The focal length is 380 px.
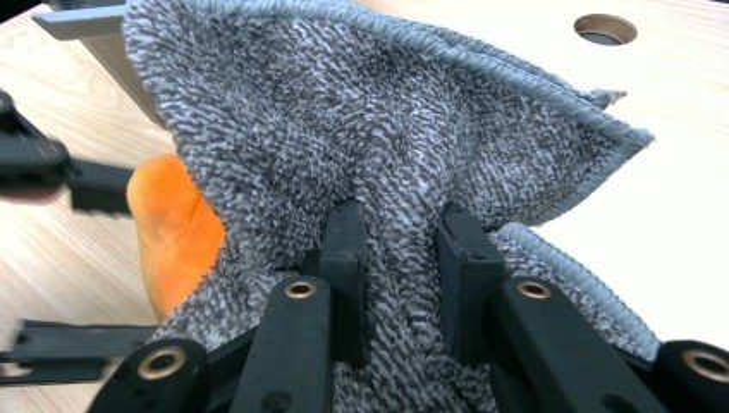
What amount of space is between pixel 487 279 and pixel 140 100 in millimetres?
278

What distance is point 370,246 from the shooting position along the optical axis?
3.49 inches

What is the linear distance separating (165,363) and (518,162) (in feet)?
0.304

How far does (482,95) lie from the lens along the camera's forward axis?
101 millimetres

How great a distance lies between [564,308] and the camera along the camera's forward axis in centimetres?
6.3

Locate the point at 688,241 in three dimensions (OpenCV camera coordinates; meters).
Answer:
(0.180, 0.020, 0.206)

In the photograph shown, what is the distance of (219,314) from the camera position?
83mm

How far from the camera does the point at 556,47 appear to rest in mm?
314

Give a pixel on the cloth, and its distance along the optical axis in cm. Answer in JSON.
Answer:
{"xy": [387, 110], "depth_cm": 9.5}

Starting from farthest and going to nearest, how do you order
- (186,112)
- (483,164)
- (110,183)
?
(110,183) → (483,164) → (186,112)

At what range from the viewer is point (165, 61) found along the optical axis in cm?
8.3

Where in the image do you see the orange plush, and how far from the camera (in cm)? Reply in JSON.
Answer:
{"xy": [172, 233], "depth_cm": 11.7}

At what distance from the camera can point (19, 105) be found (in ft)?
1.047

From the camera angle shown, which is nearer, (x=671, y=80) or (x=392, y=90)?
(x=392, y=90)

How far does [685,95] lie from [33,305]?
44.8cm

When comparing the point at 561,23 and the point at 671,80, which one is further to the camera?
the point at 561,23

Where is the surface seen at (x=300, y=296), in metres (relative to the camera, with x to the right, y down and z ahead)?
(-0.012, 0.016, 0.068)

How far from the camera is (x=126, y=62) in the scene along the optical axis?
0.744 ft

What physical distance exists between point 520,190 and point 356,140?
0.153ft
